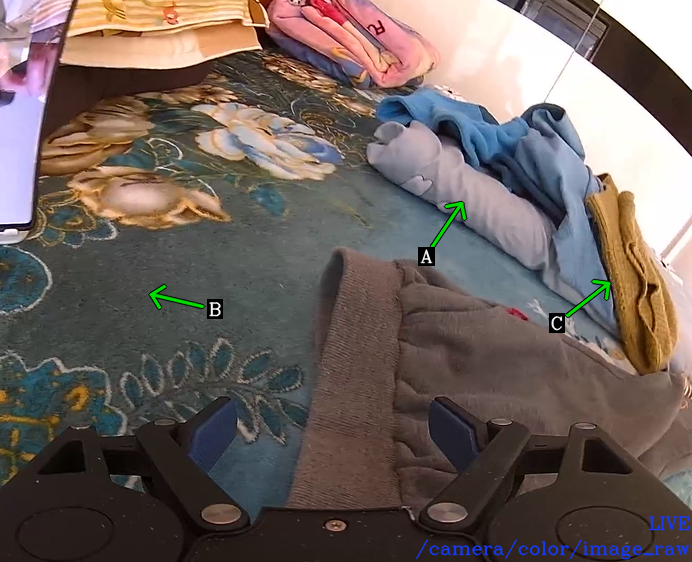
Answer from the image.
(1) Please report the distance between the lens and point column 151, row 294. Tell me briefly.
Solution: Somewhere near 7.9 inches.
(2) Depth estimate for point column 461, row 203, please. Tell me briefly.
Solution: Looks like 17.1 inches.
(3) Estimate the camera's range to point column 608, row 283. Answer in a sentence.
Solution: The camera is 16.7 inches from point column 608, row 283.
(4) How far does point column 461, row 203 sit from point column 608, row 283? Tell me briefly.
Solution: Somewhere around 9.0 inches.
